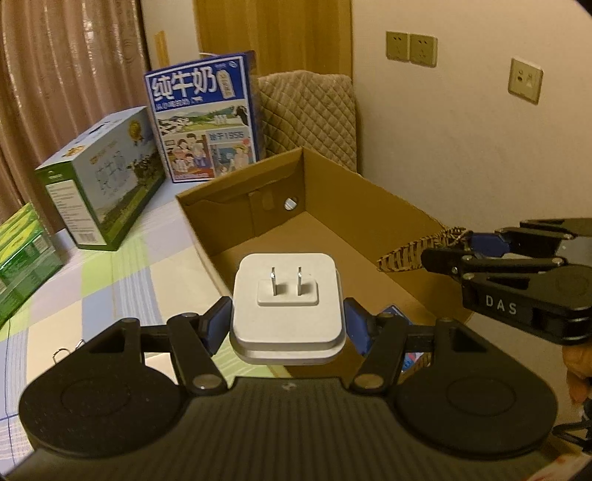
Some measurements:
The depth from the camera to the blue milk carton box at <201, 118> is 52.0 centimeters.
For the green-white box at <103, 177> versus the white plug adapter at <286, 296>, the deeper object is the green-white box.
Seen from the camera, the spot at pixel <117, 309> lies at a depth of 36.4 centimeters.
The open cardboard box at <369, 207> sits 35.6 centimeters from the camera.
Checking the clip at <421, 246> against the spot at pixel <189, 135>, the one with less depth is the clip at <421, 246>.
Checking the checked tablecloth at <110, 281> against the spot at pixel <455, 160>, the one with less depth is the checked tablecloth at <110, 281>.
